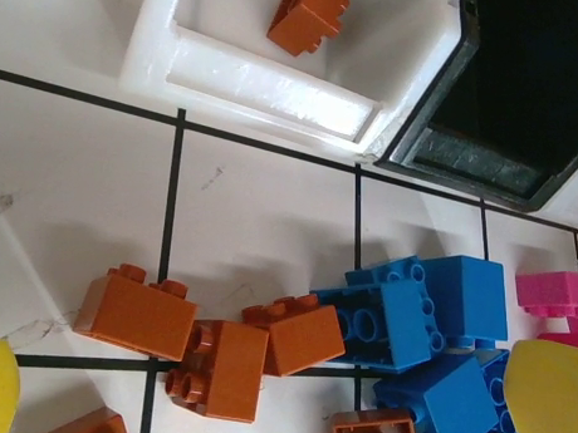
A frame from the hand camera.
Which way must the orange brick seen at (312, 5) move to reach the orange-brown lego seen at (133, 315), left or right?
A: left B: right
A
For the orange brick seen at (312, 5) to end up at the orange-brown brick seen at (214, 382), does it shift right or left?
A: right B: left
B
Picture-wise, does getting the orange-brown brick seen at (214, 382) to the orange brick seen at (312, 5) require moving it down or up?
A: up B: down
A
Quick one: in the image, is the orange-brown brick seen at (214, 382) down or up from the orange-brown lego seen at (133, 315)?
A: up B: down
B
